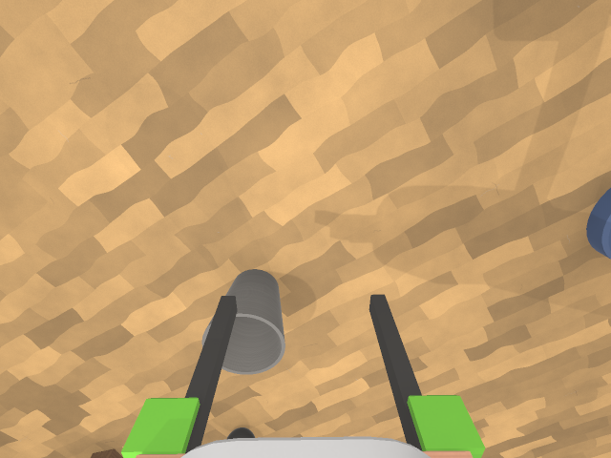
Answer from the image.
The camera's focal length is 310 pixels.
Query: Please tell me the depth of the cup near column 252, row 334 as seen from the camera. (Unit: meters)
Result: 0.296 m.
Query: So how far away from us is the surface at column 346, row 284 in this picture (meters)?
Result: 0.319 m.
Query: Which is further into the scene, the surface at column 447, row 206 or the surface at column 335, row 73?
Result: The surface at column 447, row 206.
Query: Can you tell how much farther the camera is from the surface at column 286, row 304 than from the surface at column 212, row 371 (meters)?
Result: 0.214 m.
Query: What's the 3D distance the cup near column 252, row 334 to the surface at column 286, row 304 (meters)?
Result: 0.049 m.
Query: So which is further, the surface at column 474, row 176 or the surface at column 243, row 409?
Result: The surface at column 243, row 409.
Query: How much distance lies between the surface at column 243, row 409 and the surface at column 447, row 206, point to point (meters)?
Result: 0.346 m.
